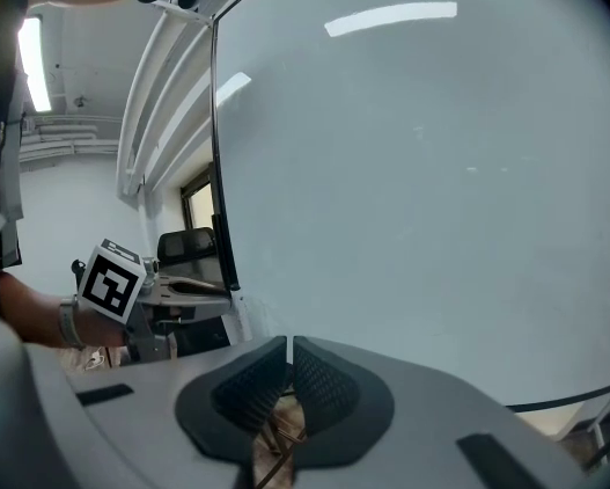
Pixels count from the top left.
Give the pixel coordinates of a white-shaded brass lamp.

white-shaded brass lamp not visible

Point to the whiteboard, then give the depth in m.

(445, 194), 0.149 m

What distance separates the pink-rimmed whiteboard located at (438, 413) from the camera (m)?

pink-rimmed whiteboard not visible

How far off is pixel (367, 220) from whoever took this picture (m)?

0.195 m

Depth estimate for pixel (219, 158), please. Answer in m.

0.304 m

